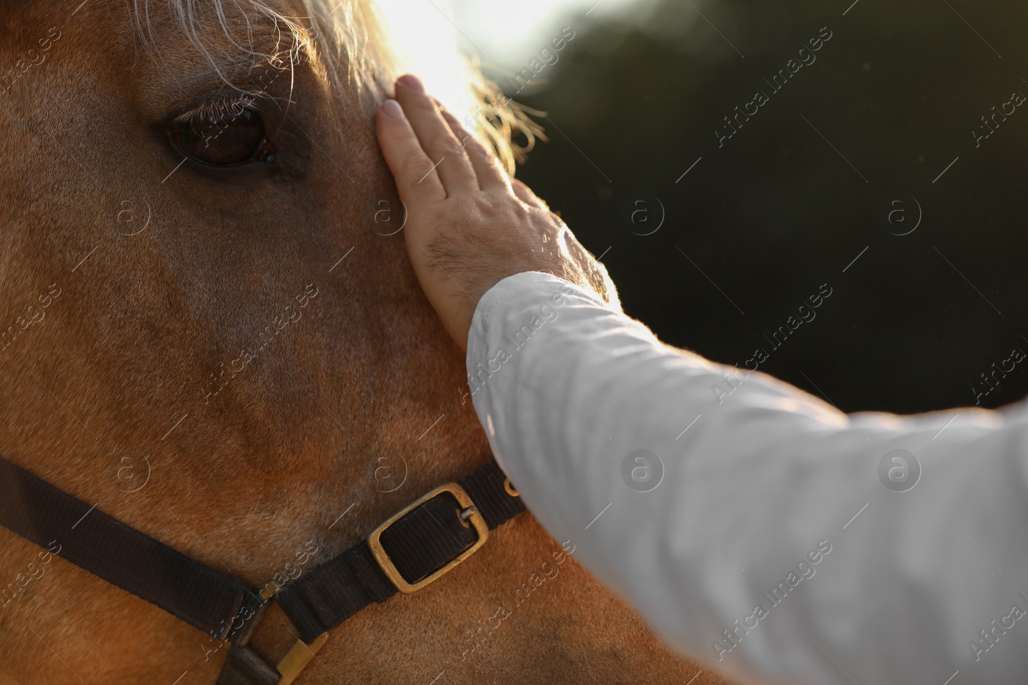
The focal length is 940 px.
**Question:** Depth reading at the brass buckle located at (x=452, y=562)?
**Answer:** ~37.4 centimeters

